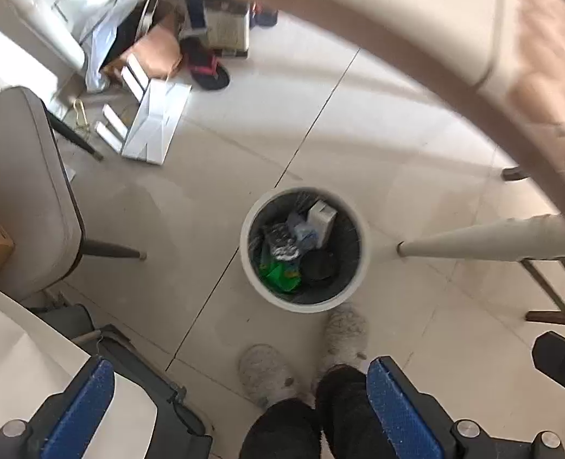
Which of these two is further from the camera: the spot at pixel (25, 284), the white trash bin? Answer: I'd go with the white trash bin.
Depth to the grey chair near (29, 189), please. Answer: I'd say 16.5 in.
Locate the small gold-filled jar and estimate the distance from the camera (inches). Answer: I don't see the small gold-filled jar anywhere in the frame.
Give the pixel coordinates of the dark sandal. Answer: (209, 72)
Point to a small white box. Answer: (319, 216)
